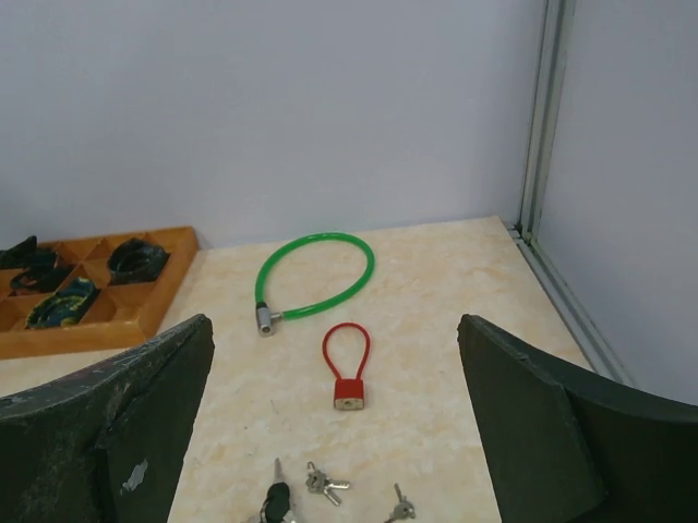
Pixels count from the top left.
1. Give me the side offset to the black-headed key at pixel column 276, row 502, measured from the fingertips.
6.4 centimeters left
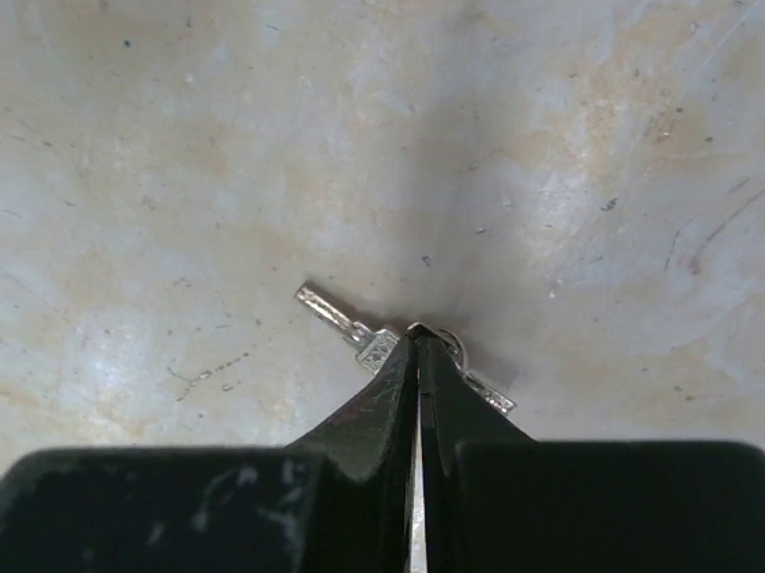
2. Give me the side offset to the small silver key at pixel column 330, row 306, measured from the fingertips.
2.7 centimeters left
